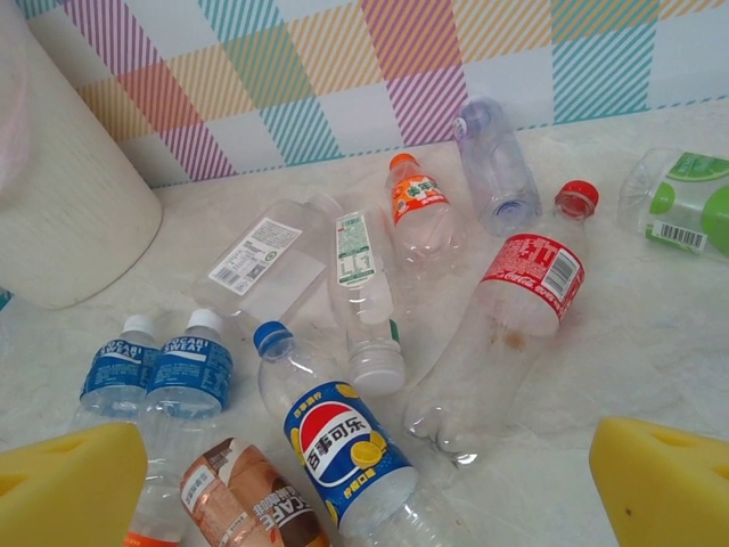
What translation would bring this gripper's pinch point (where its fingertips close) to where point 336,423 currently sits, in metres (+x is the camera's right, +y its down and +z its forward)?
(-0.015, 0.057, 0.185)

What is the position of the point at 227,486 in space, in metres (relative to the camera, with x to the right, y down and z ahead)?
(-0.081, 0.130, 0.274)

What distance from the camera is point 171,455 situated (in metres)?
0.339

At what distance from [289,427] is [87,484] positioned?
0.755 feet

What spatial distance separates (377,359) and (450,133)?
0.331m

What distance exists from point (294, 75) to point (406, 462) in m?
0.443

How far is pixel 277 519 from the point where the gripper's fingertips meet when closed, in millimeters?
204

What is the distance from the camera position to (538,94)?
475mm

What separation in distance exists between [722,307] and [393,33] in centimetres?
38.0

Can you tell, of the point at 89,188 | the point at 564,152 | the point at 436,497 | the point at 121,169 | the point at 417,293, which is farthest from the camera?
the point at 121,169

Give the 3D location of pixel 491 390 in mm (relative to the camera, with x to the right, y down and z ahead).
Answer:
(81, 71, 274)

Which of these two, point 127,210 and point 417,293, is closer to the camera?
point 417,293

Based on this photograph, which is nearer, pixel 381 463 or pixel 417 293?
pixel 381 463

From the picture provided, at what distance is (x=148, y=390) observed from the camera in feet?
1.143

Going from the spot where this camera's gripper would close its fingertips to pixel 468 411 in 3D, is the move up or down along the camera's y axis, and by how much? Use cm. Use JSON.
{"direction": "down", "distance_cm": 4.6}

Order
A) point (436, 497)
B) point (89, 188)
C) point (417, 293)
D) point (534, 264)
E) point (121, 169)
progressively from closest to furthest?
point (436, 497)
point (534, 264)
point (417, 293)
point (89, 188)
point (121, 169)

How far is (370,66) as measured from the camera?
1.620 ft

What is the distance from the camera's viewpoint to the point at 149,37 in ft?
1.724

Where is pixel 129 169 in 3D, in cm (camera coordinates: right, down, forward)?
(-30.0, -13.8, 58.0)

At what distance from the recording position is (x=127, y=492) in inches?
3.45

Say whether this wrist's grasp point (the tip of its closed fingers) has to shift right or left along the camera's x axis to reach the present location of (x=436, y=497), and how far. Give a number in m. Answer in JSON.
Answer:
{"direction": "right", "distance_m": 0.042}

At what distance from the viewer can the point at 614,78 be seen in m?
0.445

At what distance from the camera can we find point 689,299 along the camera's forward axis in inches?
12.26

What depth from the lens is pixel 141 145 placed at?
26.22 inches

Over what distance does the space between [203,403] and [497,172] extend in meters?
0.312

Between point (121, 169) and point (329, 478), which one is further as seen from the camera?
point (121, 169)

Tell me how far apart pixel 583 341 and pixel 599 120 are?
26.4 cm
